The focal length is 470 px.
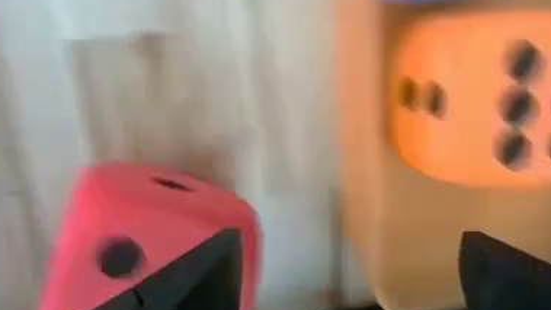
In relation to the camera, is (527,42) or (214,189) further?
(214,189)

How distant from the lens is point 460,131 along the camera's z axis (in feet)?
0.665

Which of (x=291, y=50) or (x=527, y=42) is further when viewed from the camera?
(x=291, y=50)

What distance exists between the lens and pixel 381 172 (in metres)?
0.285

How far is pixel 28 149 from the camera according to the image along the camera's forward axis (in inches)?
9.60

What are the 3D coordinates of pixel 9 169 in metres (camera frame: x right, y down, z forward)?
(-0.133, 0.008, 0.244)

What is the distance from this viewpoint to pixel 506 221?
311 mm

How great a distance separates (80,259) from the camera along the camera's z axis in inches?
7.03

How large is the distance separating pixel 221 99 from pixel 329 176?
77mm

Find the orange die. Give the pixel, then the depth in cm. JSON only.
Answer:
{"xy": [502, 95], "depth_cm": 19.7}

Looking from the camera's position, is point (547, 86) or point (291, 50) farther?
point (291, 50)

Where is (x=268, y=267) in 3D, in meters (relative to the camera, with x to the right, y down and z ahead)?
(-0.004, 0.068, 0.283)

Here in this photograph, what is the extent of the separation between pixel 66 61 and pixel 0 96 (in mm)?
35

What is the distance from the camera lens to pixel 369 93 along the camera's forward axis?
27.3cm

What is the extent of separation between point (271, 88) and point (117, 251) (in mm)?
123

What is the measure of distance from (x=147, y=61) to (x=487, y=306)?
8.10 inches

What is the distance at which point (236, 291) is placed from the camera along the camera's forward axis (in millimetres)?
99

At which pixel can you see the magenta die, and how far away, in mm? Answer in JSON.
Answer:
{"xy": [137, 253], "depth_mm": 183}

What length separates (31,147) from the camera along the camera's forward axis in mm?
244
